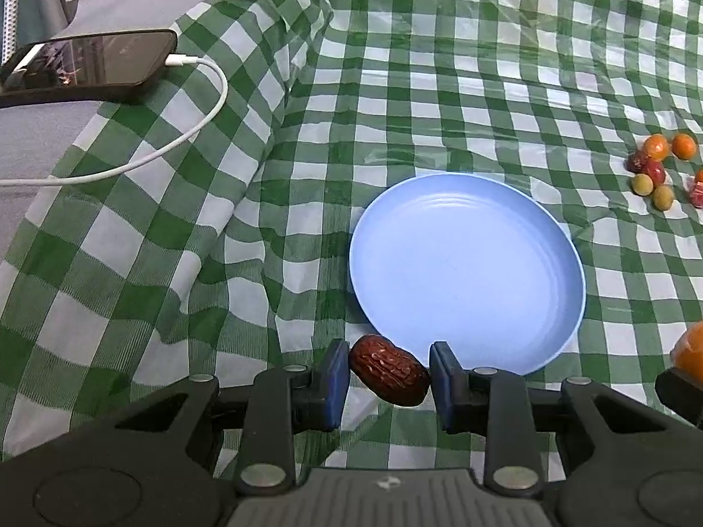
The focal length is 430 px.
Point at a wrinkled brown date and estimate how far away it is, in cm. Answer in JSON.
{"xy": [389, 376], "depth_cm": 13.5}
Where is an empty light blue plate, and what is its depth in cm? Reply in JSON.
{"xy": [466, 271], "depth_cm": 35.4}
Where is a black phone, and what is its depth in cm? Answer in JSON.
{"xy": [82, 66], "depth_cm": 22.5}
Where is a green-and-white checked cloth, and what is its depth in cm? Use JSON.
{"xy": [492, 34], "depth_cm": 53.7}
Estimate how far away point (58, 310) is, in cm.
16.2
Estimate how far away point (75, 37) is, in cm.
24.3
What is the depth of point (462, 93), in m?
0.503
